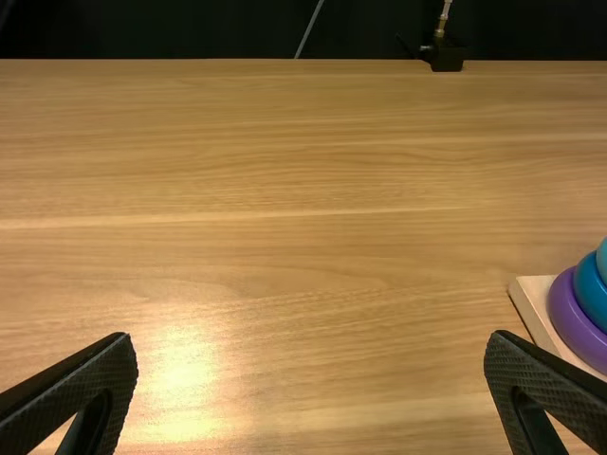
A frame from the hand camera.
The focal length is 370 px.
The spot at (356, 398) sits 20.4 cm from the camera.
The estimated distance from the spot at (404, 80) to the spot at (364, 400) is 45.6 cm.
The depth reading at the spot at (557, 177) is 36.5 cm.
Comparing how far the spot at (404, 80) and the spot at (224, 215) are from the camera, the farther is the spot at (404, 80).
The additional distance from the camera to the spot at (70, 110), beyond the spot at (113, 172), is 8.3 cm.
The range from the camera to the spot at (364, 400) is 20.3 cm.
